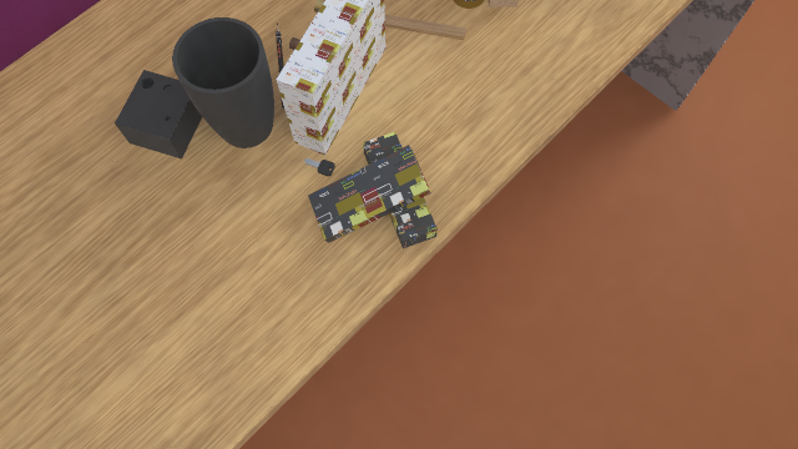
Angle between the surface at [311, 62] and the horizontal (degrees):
0°
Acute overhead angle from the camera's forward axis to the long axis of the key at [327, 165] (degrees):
68°
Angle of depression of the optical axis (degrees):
68°
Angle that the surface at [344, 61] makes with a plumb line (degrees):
0°
